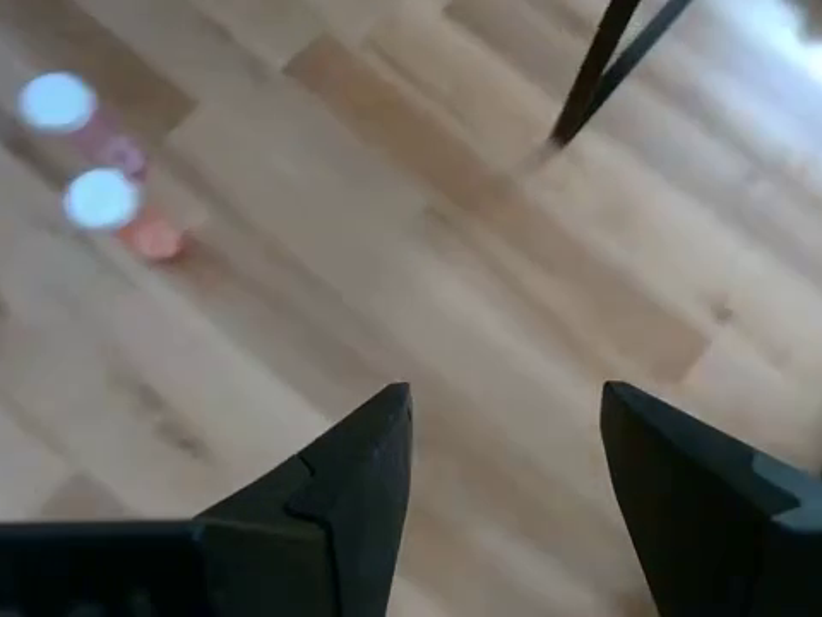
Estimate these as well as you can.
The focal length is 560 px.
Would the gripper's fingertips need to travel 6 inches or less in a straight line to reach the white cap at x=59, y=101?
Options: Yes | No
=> No
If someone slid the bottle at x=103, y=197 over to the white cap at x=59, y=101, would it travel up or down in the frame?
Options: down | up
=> up
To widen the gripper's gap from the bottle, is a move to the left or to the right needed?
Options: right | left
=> right
